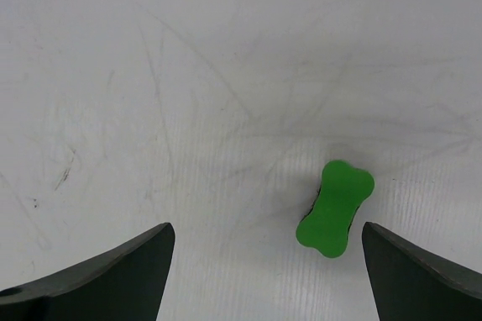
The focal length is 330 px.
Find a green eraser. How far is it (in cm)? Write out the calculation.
Pixel: (335, 208)
Edge pixels: (315, 249), (353, 167)
Apparent span = √((353 − 315)² + (249 − 167)²) = 90 px
Actual span ≈ 6.9 cm
Distance from the camera = focal length × actual span ÷ apparent span = 330 × 6.9 ÷ 90 = 25.3 cm
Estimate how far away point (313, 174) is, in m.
0.271
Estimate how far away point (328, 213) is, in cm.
25.2
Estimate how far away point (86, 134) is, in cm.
31.9
